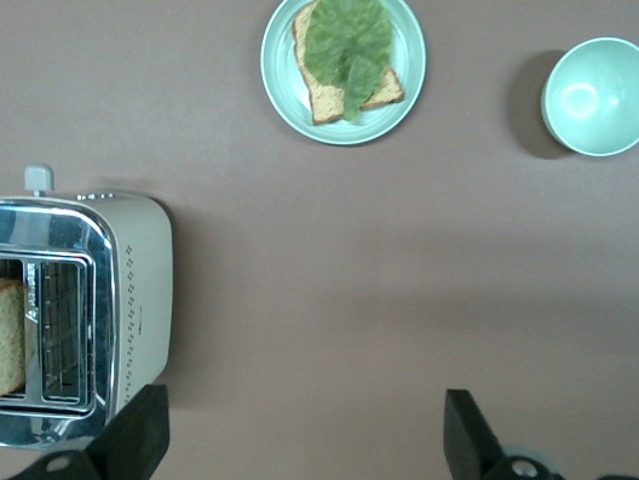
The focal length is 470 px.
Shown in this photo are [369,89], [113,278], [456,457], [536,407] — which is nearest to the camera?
[456,457]

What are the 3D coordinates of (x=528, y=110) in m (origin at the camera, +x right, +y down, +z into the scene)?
(0.268, -0.165, 0.588)

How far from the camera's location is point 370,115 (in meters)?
0.588

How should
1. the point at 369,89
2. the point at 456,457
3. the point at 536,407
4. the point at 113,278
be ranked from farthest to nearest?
the point at 536,407, the point at 369,89, the point at 113,278, the point at 456,457

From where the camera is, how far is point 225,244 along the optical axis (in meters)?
0.622

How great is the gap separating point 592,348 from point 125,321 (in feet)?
1.940

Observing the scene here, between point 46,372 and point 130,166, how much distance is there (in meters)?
0.267

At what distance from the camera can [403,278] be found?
621 mm

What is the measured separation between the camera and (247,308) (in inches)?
24.92

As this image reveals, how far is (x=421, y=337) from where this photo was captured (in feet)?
2.069

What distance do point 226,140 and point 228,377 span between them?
31.9cm

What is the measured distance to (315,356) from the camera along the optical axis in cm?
63.9

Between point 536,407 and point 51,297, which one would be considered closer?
point 51,297

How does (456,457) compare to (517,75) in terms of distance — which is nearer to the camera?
(456,457)

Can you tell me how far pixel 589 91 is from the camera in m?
0.570

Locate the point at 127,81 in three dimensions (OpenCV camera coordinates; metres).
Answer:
(-0.242, -0.200, 0.598)

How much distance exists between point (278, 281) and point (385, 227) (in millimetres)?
158

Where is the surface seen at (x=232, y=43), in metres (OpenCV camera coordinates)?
(-0.108, -0.246, 0.588)

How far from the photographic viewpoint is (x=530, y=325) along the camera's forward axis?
62.4cm

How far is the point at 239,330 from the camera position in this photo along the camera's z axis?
2.091ft

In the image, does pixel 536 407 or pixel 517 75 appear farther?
pixel 536 407

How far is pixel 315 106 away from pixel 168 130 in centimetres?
19.2

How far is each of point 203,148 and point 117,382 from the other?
0.971ft
